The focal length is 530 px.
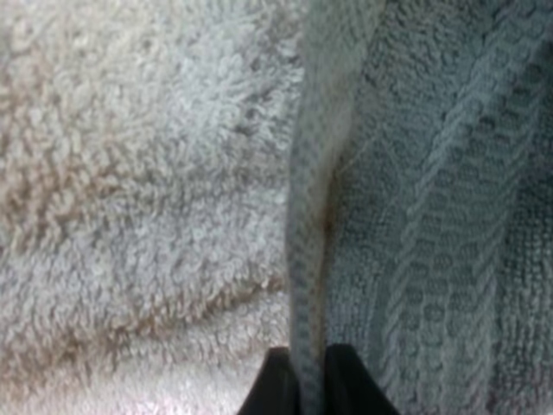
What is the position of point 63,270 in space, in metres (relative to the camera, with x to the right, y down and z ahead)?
(-0.042, 0.010, 0.100)

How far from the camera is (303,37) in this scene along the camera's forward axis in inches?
3.88

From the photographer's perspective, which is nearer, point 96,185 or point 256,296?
point 96,185

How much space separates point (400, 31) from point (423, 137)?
0.023 m

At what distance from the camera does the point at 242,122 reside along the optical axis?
0.099 metres

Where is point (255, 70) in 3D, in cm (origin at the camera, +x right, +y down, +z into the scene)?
(-0.6, -2.7, 9.6)

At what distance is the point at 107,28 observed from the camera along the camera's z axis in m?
0.081

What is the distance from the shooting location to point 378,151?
113mm

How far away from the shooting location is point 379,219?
118 millimetres

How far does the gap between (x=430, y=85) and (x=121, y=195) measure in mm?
66

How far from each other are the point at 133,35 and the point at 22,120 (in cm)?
2.2

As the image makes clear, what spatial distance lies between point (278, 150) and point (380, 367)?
59 millimetres

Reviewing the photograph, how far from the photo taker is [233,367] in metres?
0.129

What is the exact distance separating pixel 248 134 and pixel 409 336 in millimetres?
64

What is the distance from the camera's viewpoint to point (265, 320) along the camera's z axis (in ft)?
0.410

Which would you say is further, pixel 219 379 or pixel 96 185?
pixel 219 379

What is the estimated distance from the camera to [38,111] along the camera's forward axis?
0.084m

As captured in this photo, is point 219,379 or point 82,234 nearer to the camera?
point 82,234

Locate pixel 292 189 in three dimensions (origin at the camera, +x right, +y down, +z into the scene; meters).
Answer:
(0.001, -0.005, 0.102)

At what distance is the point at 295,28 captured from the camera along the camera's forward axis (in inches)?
3.79
